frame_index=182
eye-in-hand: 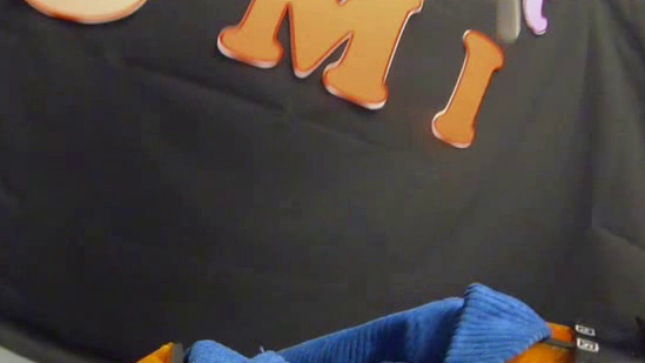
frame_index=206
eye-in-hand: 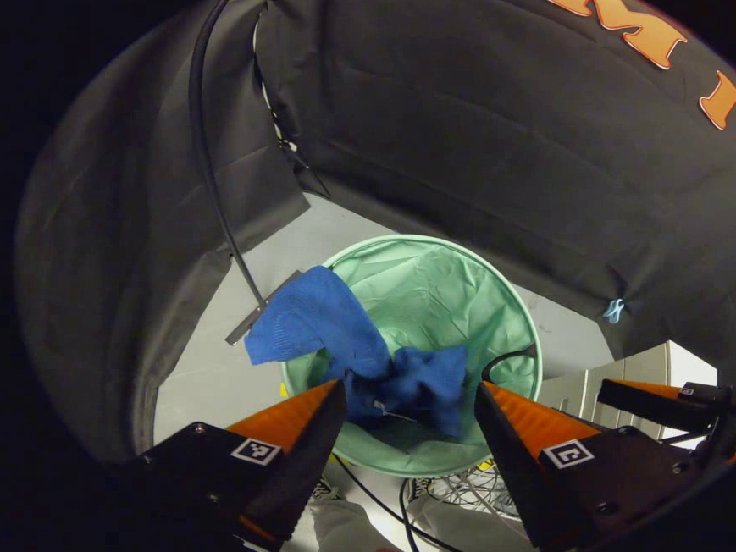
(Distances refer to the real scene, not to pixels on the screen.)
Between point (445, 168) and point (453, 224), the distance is 257 mm.
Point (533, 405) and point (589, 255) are 949 mm apart.
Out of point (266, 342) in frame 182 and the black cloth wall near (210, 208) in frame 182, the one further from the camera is point (266, 342) in frame 182.
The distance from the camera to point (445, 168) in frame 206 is 724 mm.
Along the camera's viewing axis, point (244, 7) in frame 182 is 587 mm out.
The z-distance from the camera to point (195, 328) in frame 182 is 844 mm.
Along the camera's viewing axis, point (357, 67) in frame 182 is 693 mm out.
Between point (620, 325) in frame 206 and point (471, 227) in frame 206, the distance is 932 mm.
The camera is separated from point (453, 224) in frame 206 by 912 mm.
